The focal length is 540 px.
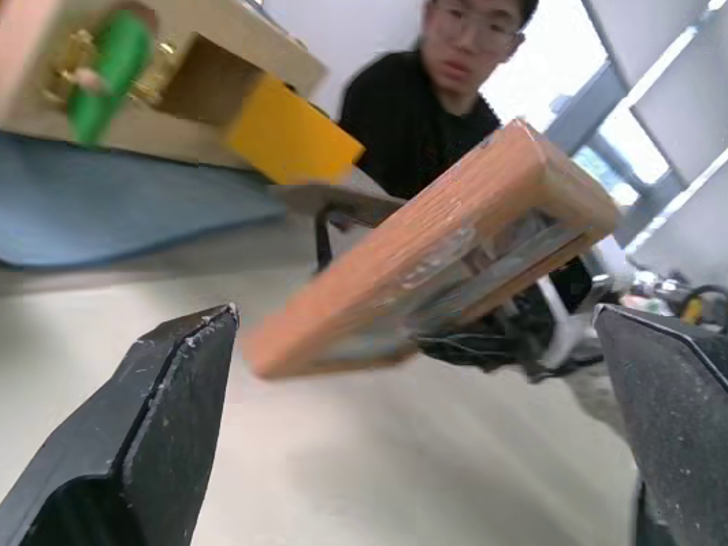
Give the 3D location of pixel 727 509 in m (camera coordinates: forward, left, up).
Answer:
(0.065, -0.046, -0.030)

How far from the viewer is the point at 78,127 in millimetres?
308

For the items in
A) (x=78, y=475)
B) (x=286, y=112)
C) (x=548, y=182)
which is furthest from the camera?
(x=286, y=112)

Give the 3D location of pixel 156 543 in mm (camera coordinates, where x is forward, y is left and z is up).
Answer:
(66, 26, -34)

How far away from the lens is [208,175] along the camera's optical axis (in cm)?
47.1

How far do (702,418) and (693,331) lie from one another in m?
0.013

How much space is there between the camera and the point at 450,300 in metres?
0.234

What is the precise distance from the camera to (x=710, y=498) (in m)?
0.068

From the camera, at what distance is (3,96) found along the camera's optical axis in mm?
305

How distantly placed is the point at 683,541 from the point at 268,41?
0.409 metres

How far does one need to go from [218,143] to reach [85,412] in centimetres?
43.3

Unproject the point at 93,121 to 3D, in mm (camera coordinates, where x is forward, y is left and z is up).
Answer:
(303, 150, 84)

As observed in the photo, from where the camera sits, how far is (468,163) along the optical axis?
175 millimetres

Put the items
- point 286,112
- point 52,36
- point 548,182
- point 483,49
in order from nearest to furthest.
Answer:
1. point 548,182
2. point 52,36
3. point 286,112
4. point 483,49

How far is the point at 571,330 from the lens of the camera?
0.316m

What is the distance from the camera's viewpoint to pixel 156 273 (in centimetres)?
34.9

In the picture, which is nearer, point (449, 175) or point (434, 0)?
point (449, 175)

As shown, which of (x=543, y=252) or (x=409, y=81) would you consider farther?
(x=409, y=81)

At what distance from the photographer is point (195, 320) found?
0.090 metres

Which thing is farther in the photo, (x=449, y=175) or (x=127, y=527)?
(x=449, y=175)

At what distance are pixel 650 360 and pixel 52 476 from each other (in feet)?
0.279

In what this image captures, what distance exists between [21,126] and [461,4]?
2.682 ft

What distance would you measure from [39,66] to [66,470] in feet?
1.026
